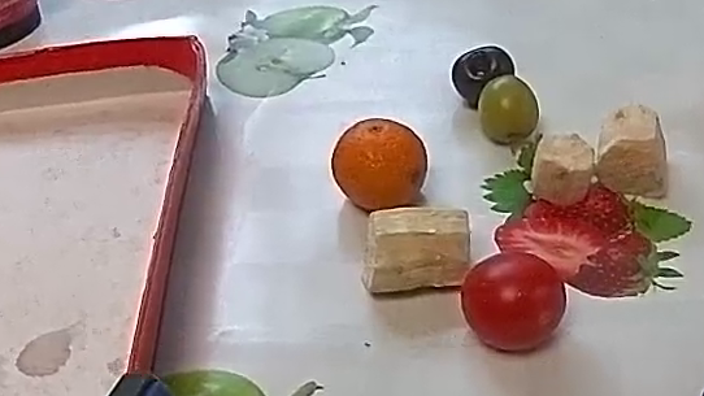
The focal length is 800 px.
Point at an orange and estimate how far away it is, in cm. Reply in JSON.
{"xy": [379, 157], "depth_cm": 29.4}
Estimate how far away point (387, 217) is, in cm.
26.8
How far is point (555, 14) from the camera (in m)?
0.43
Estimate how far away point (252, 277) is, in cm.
28.1
